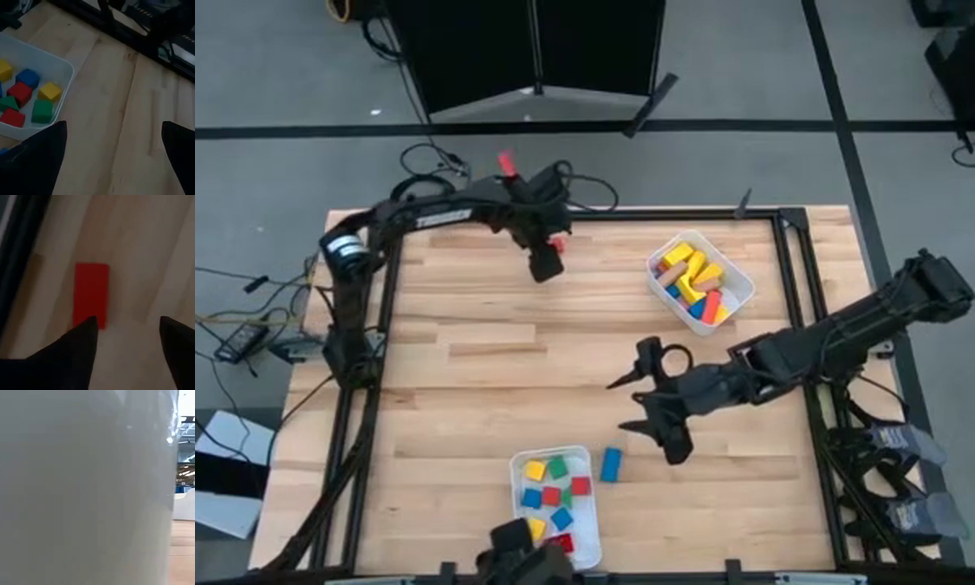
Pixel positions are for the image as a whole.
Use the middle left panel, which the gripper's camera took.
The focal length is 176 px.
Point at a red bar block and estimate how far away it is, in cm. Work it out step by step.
Pixel: (90, 295)
Endpoints: (73, 294), (108, 296)
Size in the image = √((108 - 73)² + (296 - 294)²) = 35 px
Physical size ≈ 3.1 cm
Distance = focal length · physical size / size in the image = 176 · 3.1 / 35 = 15.6 cm
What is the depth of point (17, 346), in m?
0.182
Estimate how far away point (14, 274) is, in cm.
16.7
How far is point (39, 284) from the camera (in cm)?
17.7
